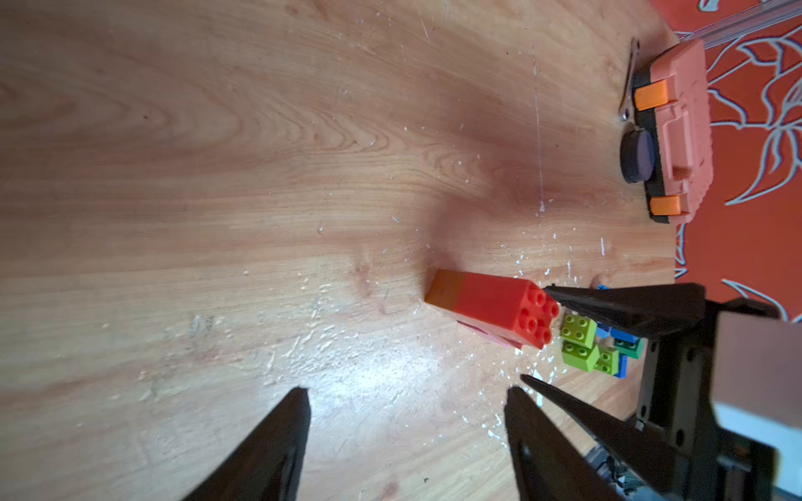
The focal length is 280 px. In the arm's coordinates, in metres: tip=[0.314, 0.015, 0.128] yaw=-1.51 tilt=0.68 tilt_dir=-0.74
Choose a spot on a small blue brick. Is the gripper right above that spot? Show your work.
Small blue brick: pixel (622, 359)
Spot straight below the gripper: (323, 319)
Error right in the picture ≈ 0.404 m
Error up in the picture ≈ -0.107 m
Picture right, in the arm's axes = (cos(yaw), sin(yaw)) = (cos(-1.51), sin(-1.51)) = (0.061, -0.998)
Picture up, in the arm's axes = (-sin(yaw), cos(yaw)) = (0.998, 0.061)
Move = error right * picture right + error up * picture up = 0.404 * (0.061, -0.998) + (-0.107) * (0.998, 0.061) = (-0.082, -0.410) m
Target = tip + move = (0.314, 0.015) + (-0.082, -0.410) = (0.232, -0.395) m
Length of the move = sqrt((-0.082)^2 + (-0.410)^2) = 0.418 m
Lined up (within 0.02 m)? 0.418 >= 0.02, so no
